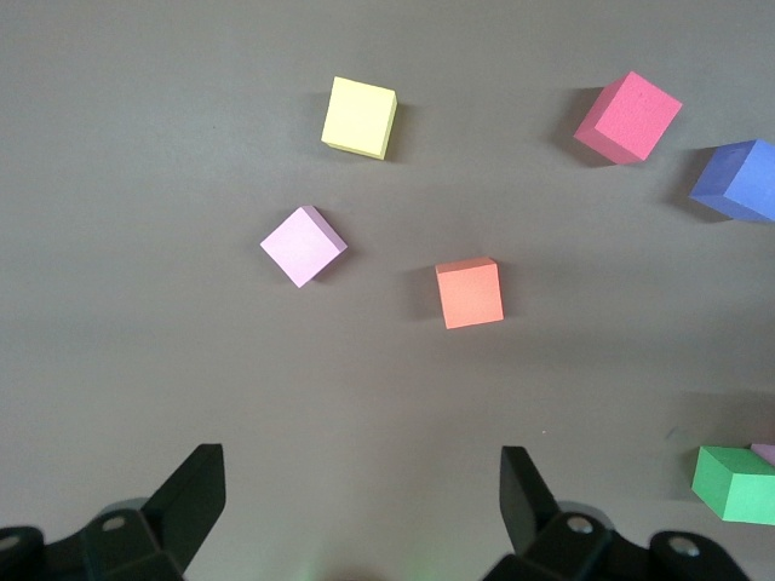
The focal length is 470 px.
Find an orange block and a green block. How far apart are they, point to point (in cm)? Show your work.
Orange block: pixel (469, 285), depth ≈ 48.4 cm
Green block: pixel (733, 477), depth ≈ 52.0 cm
Gap in the image plane ≈ 37.0 cm
Depth gap = 52.0 - 48.4 = 3.6 cm
Total distance = sqrt(gap in the image plane^2 + depth gap^2) = sqrt(37.0^2 + 3.6^2) = 37.2 cm
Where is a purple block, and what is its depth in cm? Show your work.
Location: (303, 245)
Opposite edges: (283, 222), (323, 267)
Size in the image = sqrt((323 - 283)^2 + (267 - 222)^2) = 60 px
True size ≈ 6.1 cm
Distance = focal length * true size / size in the image = 470 * 6.1 / 60 = 47.8 cm
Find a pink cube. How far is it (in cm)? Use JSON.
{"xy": [631, 114], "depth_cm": 44.5}
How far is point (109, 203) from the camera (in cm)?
54.6
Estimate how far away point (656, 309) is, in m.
0.55
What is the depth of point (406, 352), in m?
0.57
